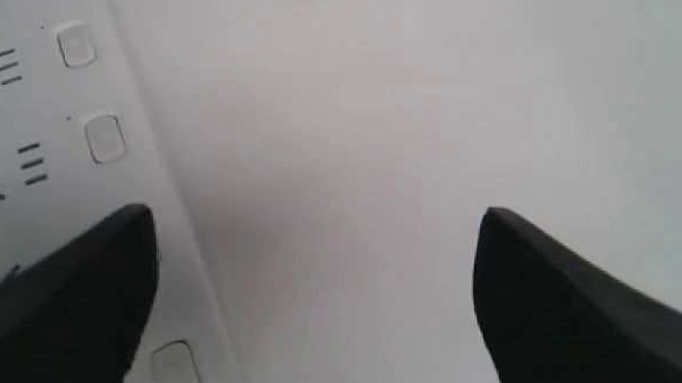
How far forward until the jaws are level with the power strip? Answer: Close to 0.089 m.
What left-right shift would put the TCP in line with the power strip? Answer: About 0.093 m to the left, I think.
